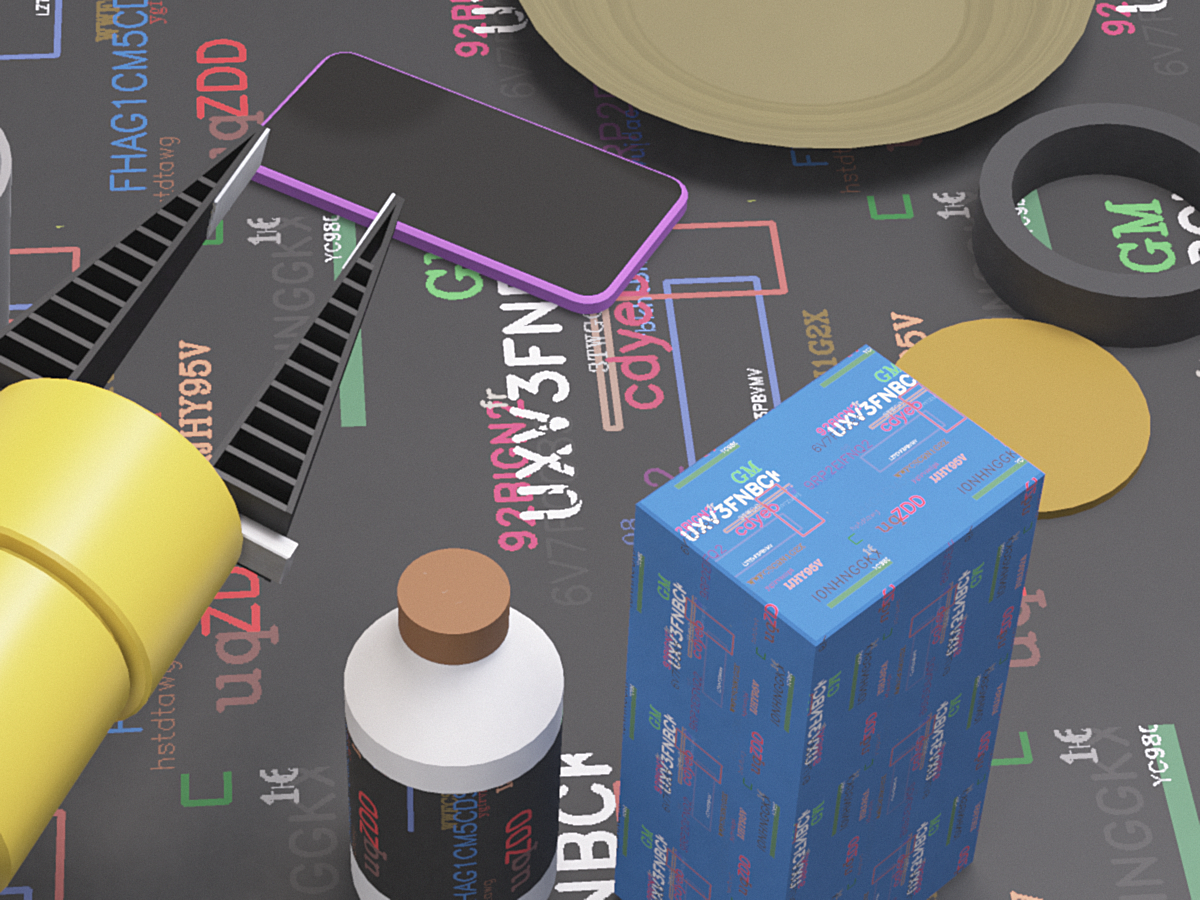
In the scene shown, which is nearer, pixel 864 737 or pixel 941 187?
pixel 864 737

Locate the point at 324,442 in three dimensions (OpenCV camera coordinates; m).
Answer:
(-0.090, -0.002, 1.100)

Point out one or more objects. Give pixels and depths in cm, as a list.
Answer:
- box (822, 649): 83.2 cm
- bottle (454, 741): 90.4 cm

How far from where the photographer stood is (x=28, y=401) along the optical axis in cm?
86.5

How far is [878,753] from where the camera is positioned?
0.895 meters

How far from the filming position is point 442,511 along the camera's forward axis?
108.1cm

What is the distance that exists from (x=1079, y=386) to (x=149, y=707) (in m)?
0.327

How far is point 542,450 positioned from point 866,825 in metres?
0.229

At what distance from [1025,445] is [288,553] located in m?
0.311

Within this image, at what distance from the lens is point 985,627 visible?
899 millimetres

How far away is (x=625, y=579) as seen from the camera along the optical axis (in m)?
1.064

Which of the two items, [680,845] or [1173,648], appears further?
[1173,648]

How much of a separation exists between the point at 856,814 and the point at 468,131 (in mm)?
373

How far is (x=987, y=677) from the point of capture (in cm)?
92.0

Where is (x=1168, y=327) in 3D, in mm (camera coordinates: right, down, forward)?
(191, -41, 1137)

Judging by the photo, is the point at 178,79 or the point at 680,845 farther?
the point at 178,79

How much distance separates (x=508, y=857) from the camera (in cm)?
94.3

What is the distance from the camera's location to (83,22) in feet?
4.070
